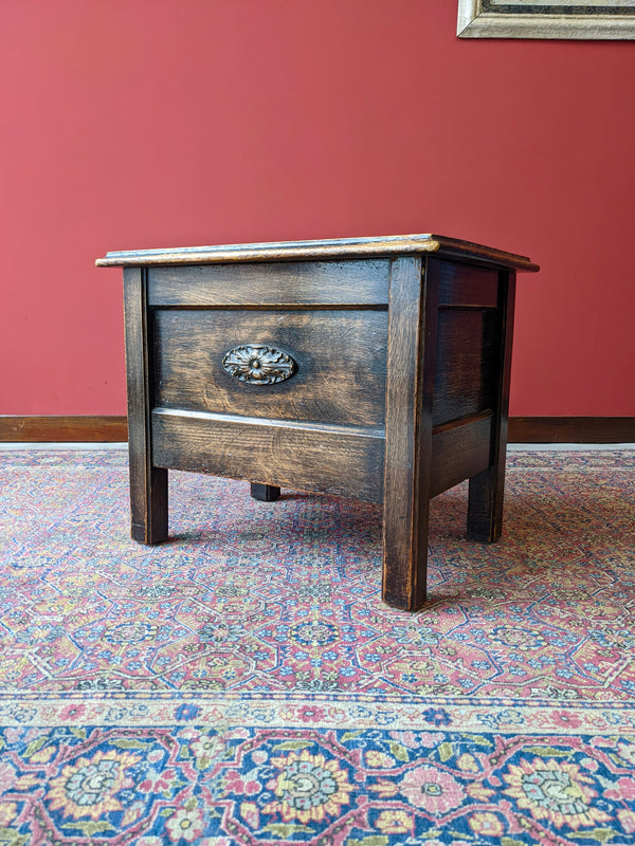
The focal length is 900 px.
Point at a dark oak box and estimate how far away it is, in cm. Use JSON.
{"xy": [326, 378], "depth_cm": 113.6}
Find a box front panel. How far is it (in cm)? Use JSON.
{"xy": [298, 338], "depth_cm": 115.2}
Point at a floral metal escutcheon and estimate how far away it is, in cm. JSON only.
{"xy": [258, 364], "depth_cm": 117.2}
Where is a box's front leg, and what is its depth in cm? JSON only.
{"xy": [407, 430], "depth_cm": 106.9}
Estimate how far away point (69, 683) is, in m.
0.94
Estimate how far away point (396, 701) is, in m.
0.91
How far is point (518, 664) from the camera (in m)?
0.98
